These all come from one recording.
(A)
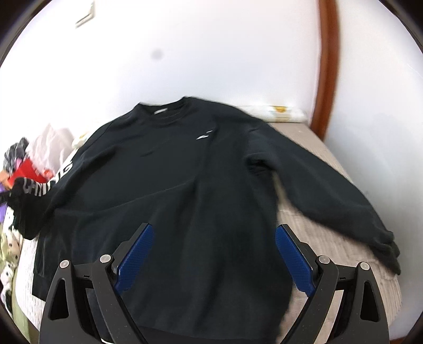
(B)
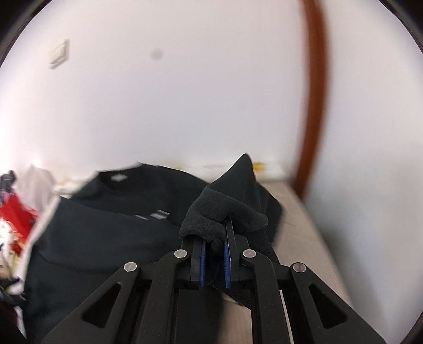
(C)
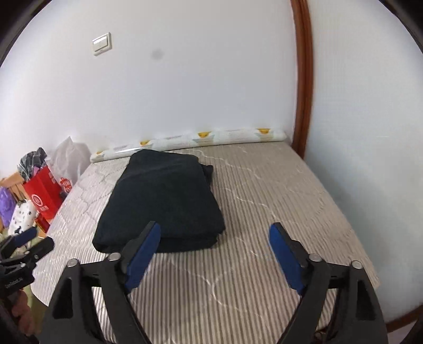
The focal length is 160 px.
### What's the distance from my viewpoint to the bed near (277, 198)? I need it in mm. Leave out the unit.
405

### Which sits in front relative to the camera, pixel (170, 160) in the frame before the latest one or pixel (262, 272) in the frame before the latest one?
pixel (262, 272) in the frame before the latest one

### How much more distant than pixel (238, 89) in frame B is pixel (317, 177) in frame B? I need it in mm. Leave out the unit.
102

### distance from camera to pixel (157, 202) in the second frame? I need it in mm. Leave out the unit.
425

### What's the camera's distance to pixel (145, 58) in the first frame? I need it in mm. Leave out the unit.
371

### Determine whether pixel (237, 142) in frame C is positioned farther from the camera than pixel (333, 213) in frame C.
yes

